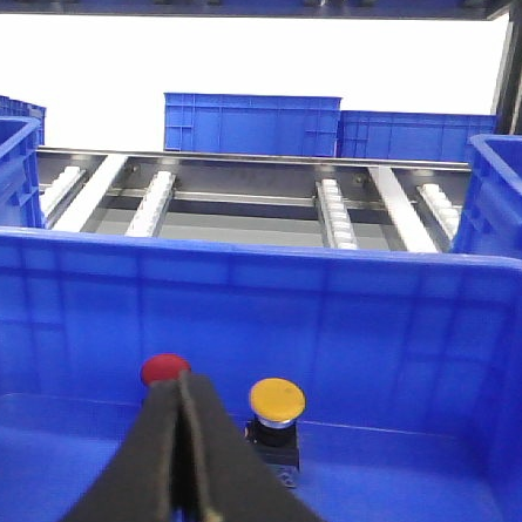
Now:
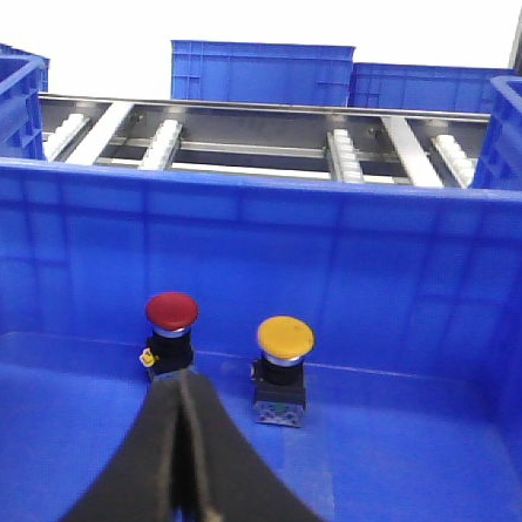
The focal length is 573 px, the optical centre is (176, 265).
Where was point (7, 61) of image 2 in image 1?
[6, 122]
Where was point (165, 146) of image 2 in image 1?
[159, 197]
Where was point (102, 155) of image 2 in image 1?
[99, 206]
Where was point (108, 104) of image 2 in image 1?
[103, 157]
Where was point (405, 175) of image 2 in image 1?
[392, 223]
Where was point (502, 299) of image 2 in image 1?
[487, 358]
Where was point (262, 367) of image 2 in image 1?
[255, 429]
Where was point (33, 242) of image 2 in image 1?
[30, 306]
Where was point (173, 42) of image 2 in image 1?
[165, 95]
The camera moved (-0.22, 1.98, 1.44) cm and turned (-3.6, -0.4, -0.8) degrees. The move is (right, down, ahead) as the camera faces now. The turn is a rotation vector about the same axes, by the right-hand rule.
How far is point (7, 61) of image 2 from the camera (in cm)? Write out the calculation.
Match in image 1: (6, 122)
Lens distortion: small
With the camera's turn undone = (6, 122) rotated by (3.6, 0.4, 0.8) degrees = (10, 81)
Parallax in y = 81 − 61 = 20 px
Pixels from centre = 81 − 265 = -184 px
Depth = (focal length × move down − pixels from centre × move ahead) / parallax = (573 × 1.98 − (-184) × 1.44) / 20 = (1134.54 − (-264.96)) / 20 = 1399.5 / 20 = 70.0 cm
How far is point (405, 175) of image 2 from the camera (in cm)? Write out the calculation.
Match in image 1: (392, 223)
Lens distortion: small
With the camera's turn undone = (392, 223) rotated by (3.6, 0.4, 0.8) degrees = (399, 190)
Parallax in y = 190 − 175 = 15 px
Pixels from centre = 190 − 265 = -75 px
Depth = (focal length × move down − pixels from centre × move ahead) / parallax = (573 × 1.98 − (-75) × 1.44) / 15 = (1134.54 − (-108)) / 15 = 1242.54 / 15 = 82.8 cm
